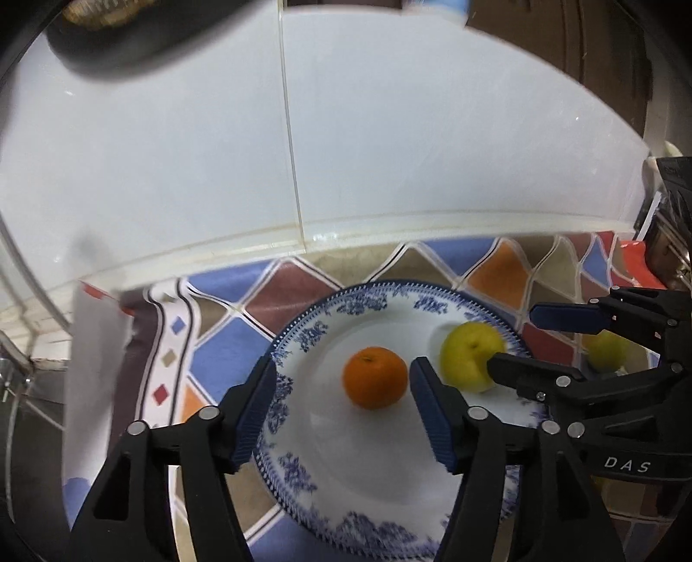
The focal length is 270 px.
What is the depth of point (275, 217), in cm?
21.6
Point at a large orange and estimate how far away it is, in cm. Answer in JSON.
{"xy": [376, 375], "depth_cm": 15.3}
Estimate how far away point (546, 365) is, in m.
0.09
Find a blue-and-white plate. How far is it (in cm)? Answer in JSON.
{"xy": [357, 475], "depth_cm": 13.5}
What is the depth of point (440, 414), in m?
0.08
